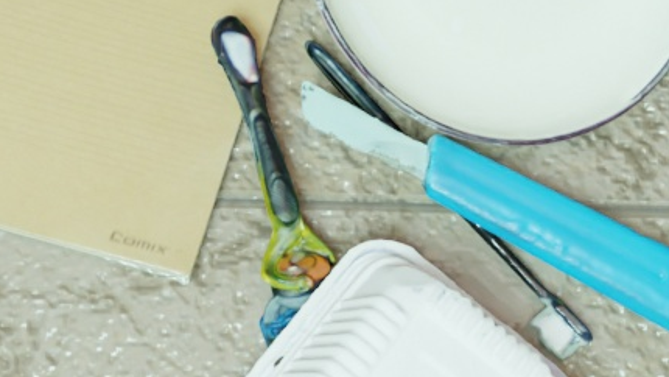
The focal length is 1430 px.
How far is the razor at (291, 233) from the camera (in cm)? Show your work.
Opposite edges: (227, 15), (281, 332)
Actual size across the view ≈ 13.3 cm
Size in the image = √((281 − 227)² + (332 − 15)²) = 322 px
Depth = focal length × actual size ÷ size in the image = 1430 × 13.3 ÷ 322 = 59.1 cm
